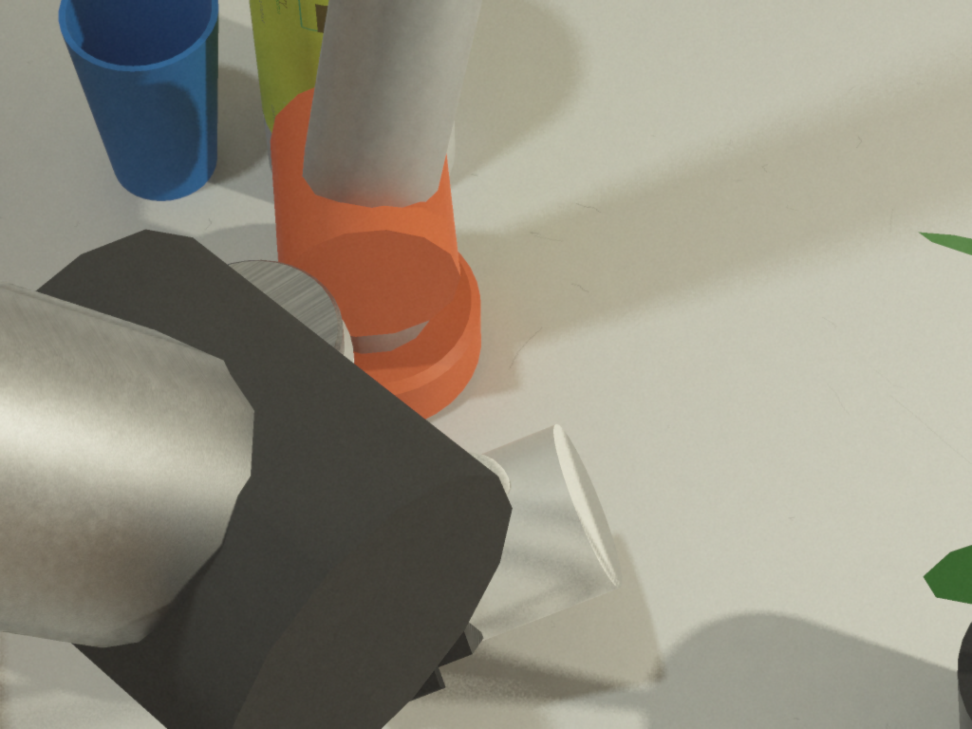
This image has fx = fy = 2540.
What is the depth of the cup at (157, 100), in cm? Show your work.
Real size: about 5.8 cm
Endpoints: (87, 100), (216, 100)
Apparent size = 216 - 87 = 129 px
Depth = focal length * real size / apparent size = 2540 * 5.8 / 129 = 114.2 cm
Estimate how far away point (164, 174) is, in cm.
116.4
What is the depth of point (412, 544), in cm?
66.3
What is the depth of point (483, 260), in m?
1.164
